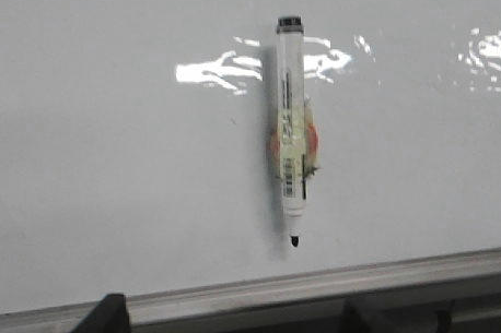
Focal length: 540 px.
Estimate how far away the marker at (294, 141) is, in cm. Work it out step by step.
Actual size ≈ 13.6 cm
Edges: (294, 16), (294, 246)
Apparent size = 246 - 16 = 230 px
Depth = focal length × actual size / apparent size = 540 × 13.6 / 230 = 31.9 cm
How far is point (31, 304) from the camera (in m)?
0.320
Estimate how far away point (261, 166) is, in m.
0.331
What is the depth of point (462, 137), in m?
0.351
